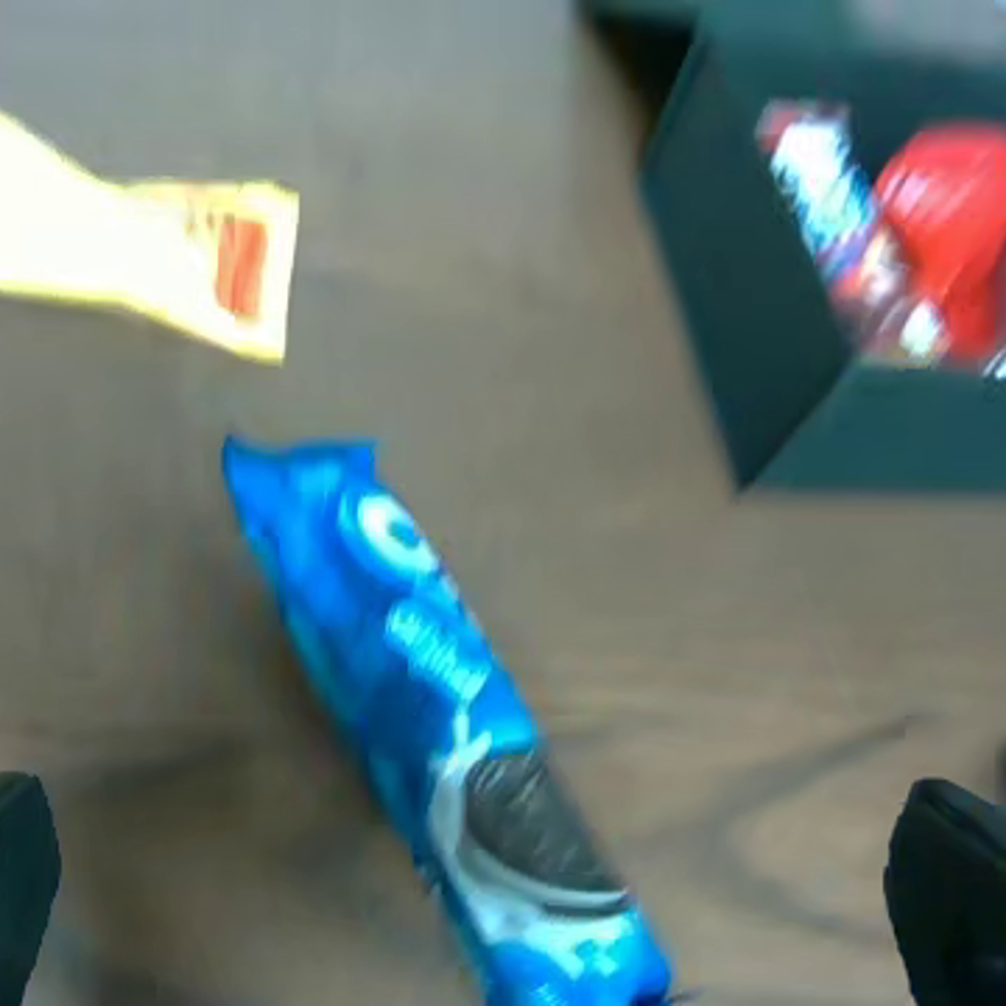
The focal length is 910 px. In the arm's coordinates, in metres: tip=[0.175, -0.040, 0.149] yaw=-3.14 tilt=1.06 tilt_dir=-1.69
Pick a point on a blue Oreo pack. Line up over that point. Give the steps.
Blue Oreo pack: at (412, 683)
Where the gripper would land: (321, 989)
Error right in the image ≈ 0.014 m
Error up in the image ≈ 0.067 m
Image right, in the arm's axes = (cos(yaw), sin(yaw)) = (cos(-3.14), sin(-3.14)) = (-1.000, -0.002)
Image up, in the arm's axes = (-sin(yaw), cos(yaw)) = (0.002, -1.000)
Move = error right * image right + error up * image up = 0.014 * (-1.000, -0.002) + 0.067 * (0.002, -1.000) = (-0.014, -0.067) m
New position = tip + move = (0.175, -0.040) + (-0.014, -0.067) = (0.161, -0.107) m
Distance to move = sqrt((-0.014)^2 + (-0.067)^2) = 0.068 m
Lined up before the move (within 0.02 m)? 0.068 >= 0.02, so no
